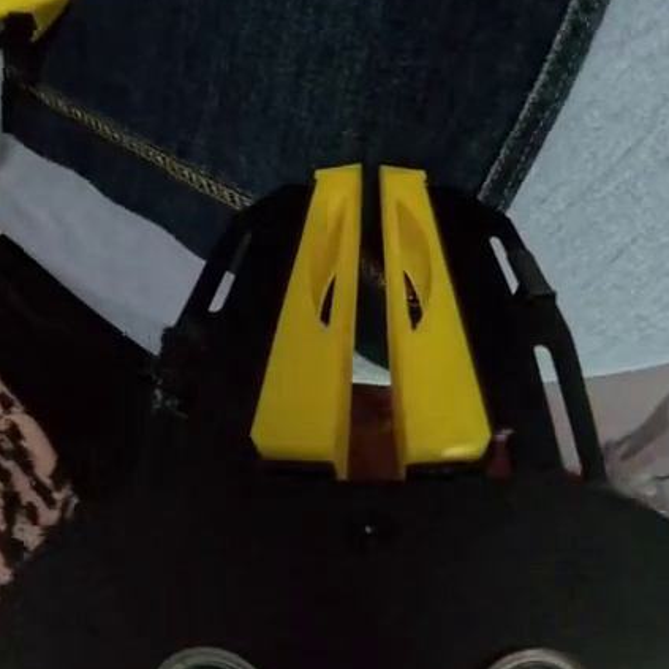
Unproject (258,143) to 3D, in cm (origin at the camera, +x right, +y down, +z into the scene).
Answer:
(-3.2, -7.4, 16.0)

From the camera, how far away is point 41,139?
203 mm

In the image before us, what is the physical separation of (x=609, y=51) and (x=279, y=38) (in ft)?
0.382

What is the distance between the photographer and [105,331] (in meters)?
0.313

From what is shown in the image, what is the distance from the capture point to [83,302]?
1.013ft

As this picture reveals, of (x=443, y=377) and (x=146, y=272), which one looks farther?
(x=146, y=272)

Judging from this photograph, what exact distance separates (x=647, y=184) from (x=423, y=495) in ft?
0.459

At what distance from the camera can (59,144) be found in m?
0.200

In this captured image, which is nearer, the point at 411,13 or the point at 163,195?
the point at 411,13

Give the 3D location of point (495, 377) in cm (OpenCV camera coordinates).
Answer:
(2.7, 0.8, 7.3)

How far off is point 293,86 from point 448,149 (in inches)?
2.44

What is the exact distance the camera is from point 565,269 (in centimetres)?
15.7

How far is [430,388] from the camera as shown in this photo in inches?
2.84

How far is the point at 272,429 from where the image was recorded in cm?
7.0

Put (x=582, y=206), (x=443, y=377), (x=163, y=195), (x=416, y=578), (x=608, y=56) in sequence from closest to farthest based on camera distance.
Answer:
(x=416, y=578) < (x=443, y=377) < (x=608, y=56) < (x=582, y=206) < (x=163, y=195)

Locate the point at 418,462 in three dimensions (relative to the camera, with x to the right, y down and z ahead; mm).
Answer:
(12, 20, 67)

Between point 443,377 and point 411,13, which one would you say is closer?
point 443,377

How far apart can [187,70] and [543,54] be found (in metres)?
0.137

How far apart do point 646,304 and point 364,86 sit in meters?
0.145

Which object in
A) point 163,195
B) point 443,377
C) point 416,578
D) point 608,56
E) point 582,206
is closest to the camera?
point 416,578

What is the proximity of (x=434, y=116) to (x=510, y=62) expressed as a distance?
1.26 inches

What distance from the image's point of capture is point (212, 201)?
187 millimetres

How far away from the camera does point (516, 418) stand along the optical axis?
68mm
